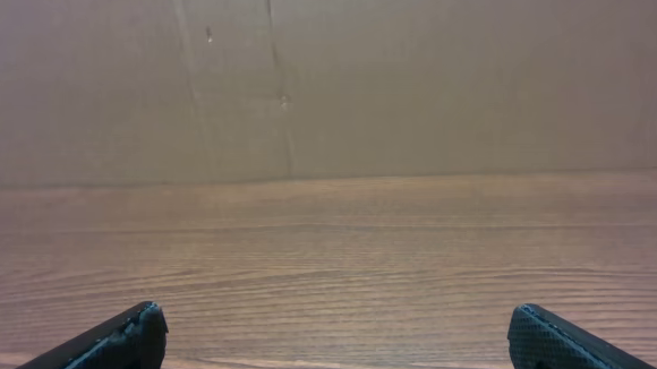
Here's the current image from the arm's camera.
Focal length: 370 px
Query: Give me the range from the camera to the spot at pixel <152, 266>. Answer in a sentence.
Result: The spot at pixel <152, 266> is at a depth of 449 mm.
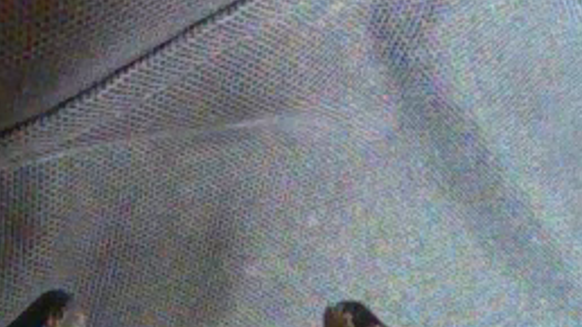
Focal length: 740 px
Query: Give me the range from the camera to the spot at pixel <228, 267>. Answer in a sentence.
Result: The spot at pixel <228, 267> is at a depth of 134 mm.
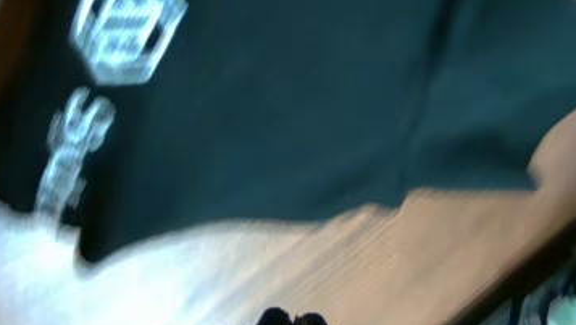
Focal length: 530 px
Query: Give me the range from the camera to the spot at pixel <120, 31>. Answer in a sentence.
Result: The spot at pixel <120, 31> is at a depth of 142 mm.
